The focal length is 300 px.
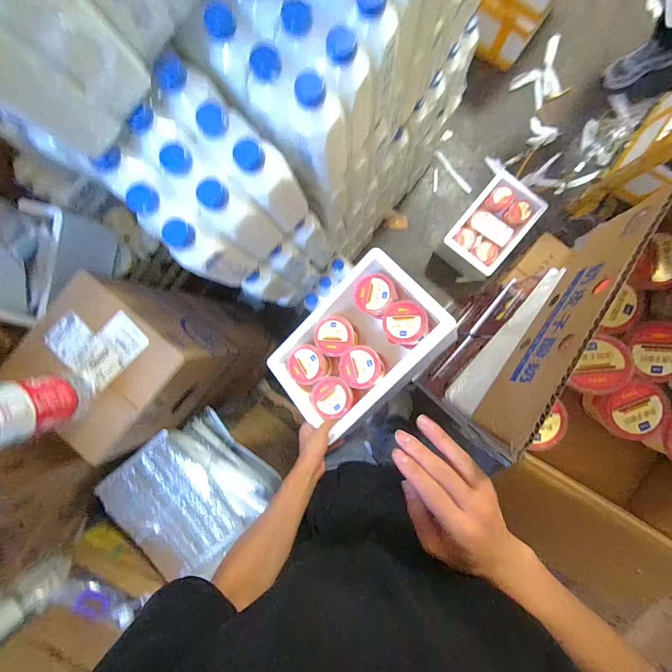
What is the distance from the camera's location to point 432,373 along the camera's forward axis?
3.006 ft

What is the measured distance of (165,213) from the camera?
0.431m

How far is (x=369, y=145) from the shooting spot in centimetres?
60.7

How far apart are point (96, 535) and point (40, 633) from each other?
19.1 centimetres

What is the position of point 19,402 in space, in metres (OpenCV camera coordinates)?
(-0.451, 0.095, 0.433)

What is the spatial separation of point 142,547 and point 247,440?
0.383m

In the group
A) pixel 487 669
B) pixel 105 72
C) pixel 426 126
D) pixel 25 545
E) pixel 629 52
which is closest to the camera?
pixel 487 669

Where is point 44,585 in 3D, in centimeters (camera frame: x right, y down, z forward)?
(-75.8, 65.0, 79.1)

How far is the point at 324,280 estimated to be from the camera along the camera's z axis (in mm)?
987

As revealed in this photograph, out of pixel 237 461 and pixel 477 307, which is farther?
pixel 477 307

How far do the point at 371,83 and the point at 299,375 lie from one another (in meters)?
0.526

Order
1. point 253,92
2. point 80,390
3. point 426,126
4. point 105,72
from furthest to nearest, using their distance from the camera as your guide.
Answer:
point 426,126 > point 80,390 > point 253,92 > point 105,72

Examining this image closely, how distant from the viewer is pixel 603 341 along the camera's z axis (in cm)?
42.5

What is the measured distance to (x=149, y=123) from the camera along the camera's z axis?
1.372 feet

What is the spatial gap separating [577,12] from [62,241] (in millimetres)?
1940

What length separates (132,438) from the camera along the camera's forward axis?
609 mm

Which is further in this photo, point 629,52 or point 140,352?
point 629,52

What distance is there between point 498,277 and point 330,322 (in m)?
0.927

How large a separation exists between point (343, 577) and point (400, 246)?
3.922 ft

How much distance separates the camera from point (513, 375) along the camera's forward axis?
0.452 m

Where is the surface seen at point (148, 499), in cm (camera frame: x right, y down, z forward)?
(-44.9, 39.1, 72.7)

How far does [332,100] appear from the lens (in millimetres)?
404

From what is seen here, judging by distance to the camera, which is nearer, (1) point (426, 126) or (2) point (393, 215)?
(1) point (426, 126)
